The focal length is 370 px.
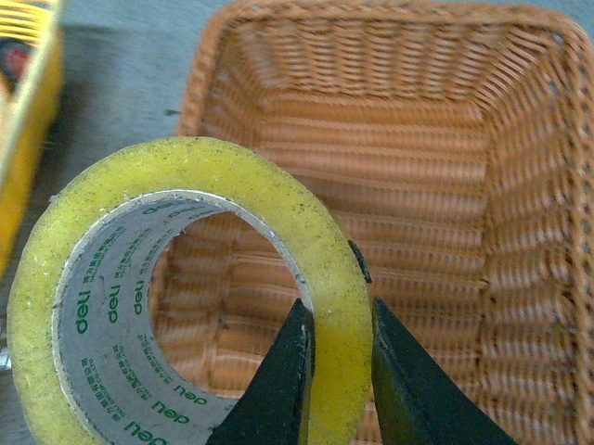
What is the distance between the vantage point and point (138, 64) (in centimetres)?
32.7

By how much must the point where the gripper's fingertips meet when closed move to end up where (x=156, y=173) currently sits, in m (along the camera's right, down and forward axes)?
(-0.047, -0.037, 0.002)

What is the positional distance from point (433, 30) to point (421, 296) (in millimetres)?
173

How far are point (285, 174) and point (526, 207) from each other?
0.611 ft

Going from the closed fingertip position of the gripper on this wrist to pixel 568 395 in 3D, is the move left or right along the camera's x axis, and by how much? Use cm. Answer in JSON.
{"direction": "right", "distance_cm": 12.5}

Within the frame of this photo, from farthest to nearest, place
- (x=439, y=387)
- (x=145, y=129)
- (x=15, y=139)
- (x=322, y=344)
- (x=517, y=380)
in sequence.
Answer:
(x=145, y=129) > (x=15, y=139) > (x=517, y=380) > (x=322, y=344) > (x=439, y=387)

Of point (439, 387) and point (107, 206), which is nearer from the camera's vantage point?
point (439, 387)

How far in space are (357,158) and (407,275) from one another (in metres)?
0.090

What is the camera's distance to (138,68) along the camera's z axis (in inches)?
12.81

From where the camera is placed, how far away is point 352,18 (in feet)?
0.787

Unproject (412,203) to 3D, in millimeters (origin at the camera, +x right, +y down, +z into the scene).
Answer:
(79, -16, 255)

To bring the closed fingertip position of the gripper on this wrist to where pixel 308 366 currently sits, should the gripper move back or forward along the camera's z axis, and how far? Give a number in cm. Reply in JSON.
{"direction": "back", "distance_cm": 1.9}

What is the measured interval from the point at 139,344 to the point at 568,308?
20.5 centimetres

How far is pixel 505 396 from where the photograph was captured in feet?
0.685

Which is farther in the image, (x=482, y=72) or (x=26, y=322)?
(x=482, y=72)

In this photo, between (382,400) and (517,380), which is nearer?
(382,400)

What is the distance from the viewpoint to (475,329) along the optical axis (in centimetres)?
23.1

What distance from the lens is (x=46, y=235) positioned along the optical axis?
0.104 meters

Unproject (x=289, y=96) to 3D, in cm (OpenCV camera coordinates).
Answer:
(-0.7, -10.1, 28.7)

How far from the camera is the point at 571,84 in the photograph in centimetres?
21.3

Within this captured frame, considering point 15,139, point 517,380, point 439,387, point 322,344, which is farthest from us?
point 15,139

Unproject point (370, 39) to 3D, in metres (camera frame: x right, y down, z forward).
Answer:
(0.050, -0.127, 0.249)

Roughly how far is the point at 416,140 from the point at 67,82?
30.6 centimetres

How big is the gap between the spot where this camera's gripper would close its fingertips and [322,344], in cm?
1.0

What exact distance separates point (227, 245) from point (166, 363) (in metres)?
0.116

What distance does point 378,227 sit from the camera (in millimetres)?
253

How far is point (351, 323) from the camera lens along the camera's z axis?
93 mm
